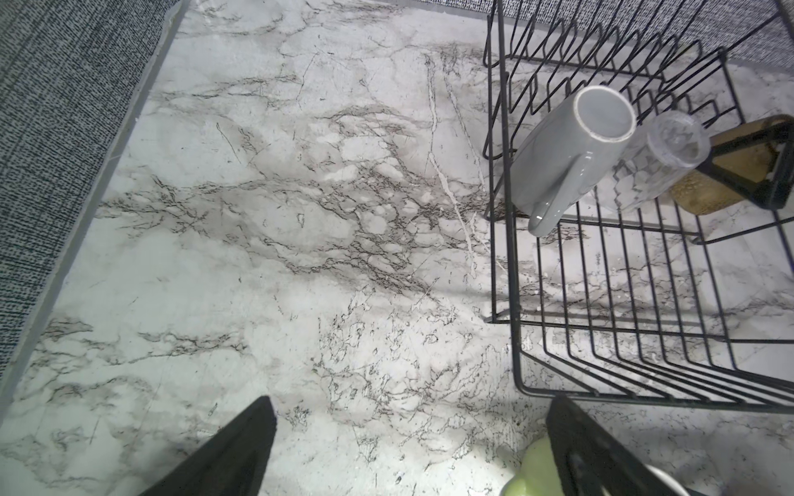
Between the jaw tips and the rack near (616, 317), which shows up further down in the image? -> the jaw tips
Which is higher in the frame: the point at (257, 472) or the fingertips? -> the fingertips
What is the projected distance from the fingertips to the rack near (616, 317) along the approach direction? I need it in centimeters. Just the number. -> 18.0
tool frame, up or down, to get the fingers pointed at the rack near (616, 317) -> down
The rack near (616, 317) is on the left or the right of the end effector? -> right
